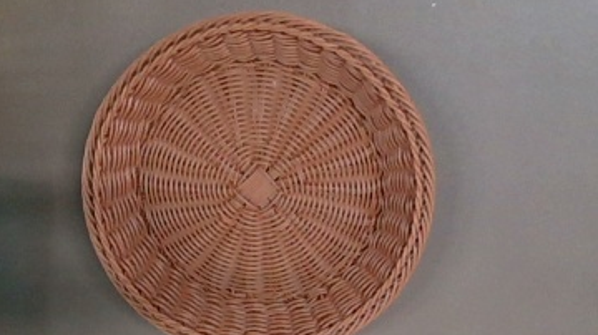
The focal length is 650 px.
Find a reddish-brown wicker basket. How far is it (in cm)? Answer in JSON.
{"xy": [258, 169], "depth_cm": 56.9}
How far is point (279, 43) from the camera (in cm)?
51.9
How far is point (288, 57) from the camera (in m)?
0.534
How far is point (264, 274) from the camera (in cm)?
59.3
